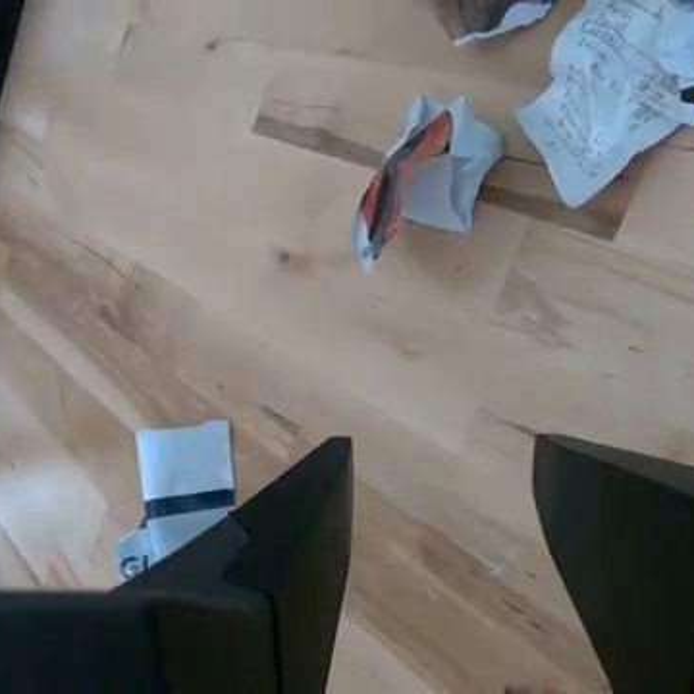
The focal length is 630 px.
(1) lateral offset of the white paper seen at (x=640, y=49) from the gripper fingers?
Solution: right: 7.1 cm
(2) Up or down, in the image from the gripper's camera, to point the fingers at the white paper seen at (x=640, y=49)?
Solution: up
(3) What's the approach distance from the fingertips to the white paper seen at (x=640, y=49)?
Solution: approx. 12.3 cm
